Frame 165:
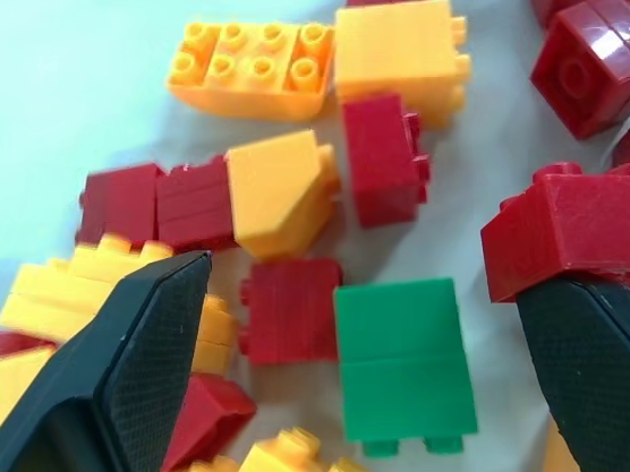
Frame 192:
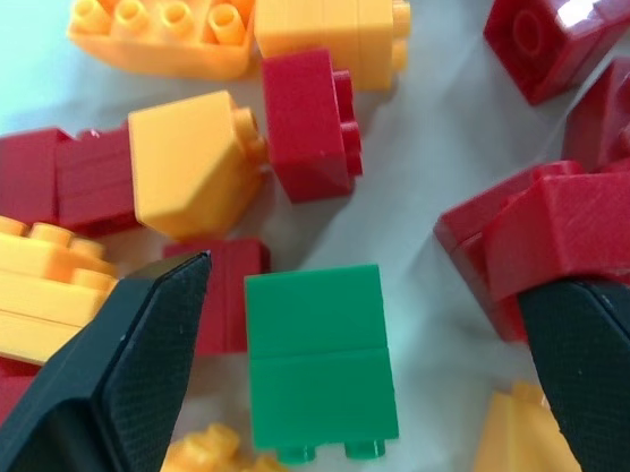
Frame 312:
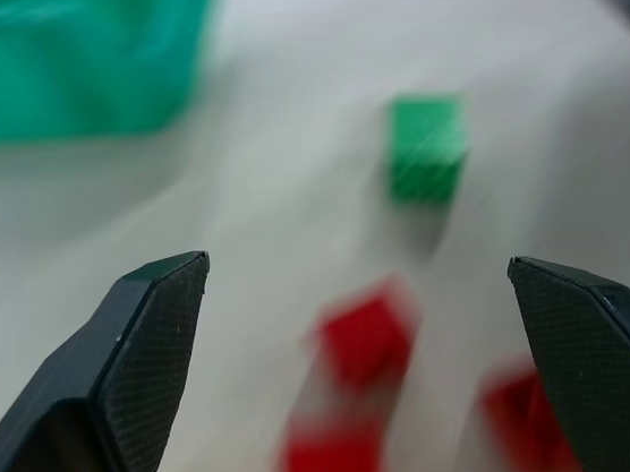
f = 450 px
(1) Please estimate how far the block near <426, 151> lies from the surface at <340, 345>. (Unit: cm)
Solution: It comes to 9.9 cm.
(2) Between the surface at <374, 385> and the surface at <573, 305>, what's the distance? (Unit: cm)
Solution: Estimated: 9.1 cm.
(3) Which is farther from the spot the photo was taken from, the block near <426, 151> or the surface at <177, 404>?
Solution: The more distant is the block near <426, 151>.
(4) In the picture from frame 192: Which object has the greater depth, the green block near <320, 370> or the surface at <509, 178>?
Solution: The more distant is the surface at <509, 178>.
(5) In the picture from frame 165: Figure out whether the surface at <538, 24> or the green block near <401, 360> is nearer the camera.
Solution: The green block near <401, 360> is in front.
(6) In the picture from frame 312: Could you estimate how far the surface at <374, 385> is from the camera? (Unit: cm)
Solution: Close to 15.4 cm.
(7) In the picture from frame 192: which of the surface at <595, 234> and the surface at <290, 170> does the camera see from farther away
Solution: The farther one is the surface at <290, 170>.
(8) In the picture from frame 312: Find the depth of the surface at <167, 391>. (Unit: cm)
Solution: Close to 7.6 cm.
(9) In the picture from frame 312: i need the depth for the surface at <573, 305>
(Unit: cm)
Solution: It's roughly 7.6 cm from the lens.
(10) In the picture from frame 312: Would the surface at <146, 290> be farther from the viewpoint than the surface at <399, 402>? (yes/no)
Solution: no
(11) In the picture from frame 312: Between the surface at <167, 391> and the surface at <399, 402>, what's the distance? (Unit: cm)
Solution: Just about 9.4 cm.
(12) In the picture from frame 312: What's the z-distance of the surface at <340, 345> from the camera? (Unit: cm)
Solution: 15.7 cm or so.
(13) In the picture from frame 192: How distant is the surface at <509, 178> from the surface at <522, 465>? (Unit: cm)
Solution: About 7.7 cm apart.
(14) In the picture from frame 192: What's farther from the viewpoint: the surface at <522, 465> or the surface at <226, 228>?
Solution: The surface at <226, 228>, I'd say.
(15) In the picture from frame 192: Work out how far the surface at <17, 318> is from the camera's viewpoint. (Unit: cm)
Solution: The depth is 10.9 cm.
